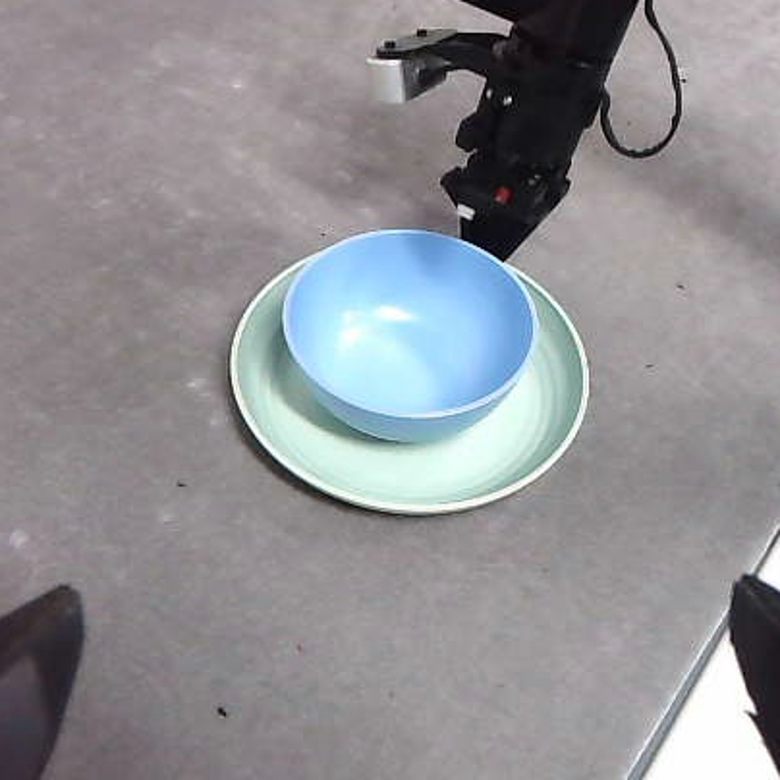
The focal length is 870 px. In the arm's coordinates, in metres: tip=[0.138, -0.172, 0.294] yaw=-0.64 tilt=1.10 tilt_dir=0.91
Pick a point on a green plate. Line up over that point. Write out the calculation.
Green plate: at (470, 470)
Where the gripper would land: below the image
Gap right in the image ≈ 0.040 m
Gap up in the image ≈ 0.227 m
Image right, in the arm's axes = (cos(yaw), sin(yaw)) = (cos(-0.64), sin(-0.64)) = (0.802, -0.597)
Image up, in the arm's axes = (-sin(yaw), cos(yaw)) = (0.597, 0.802)
Move = gap right · image right + gap up · image up = 0.040 · (0.802, -0.597) + 0.227 · (0.597, 0.802) = (0.168, 0.158) m
Target = tip + move = (0.138, -0.172) + (0.168, 0.158) = (0.306, -0.014) m
Distance to move = √(0.168² + 0.158²) = 0.231 m
Lined up to begin with (within 0.02 m)? 0.231 ≥ 0.02, so no
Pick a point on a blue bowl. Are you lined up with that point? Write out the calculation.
Blue bowl: at (410, 327)
Where the gripper would land: below the image
Gap right in the image ≈ 0.008 m
Gap up in the image ≈ 0.328 m
Image right, in the arm's axes = (cos(yaw), sin(yaw)) = (cos(-0.64), sin(-0.64)) = (0.802, -0.597)
Image up, in the arm's axes = (-sin(yaw), cos(yaw)) = (0.597, 0.802)
Move = gap right · image right + gap up · image up = 0.008 · (0.802, -0.597) + 0.328 · (0.597, 0.802) = (0.202, 0.258) m
Target = tip + move = (0.138, -0.172) + (0.202, 0.258) = (0.340, 0.086) m
Distance to move = √(0.202² + 0.258²) = 0.328 m
Lined up (within 0.02 m)? 0.328 ≥ 0.02, so no
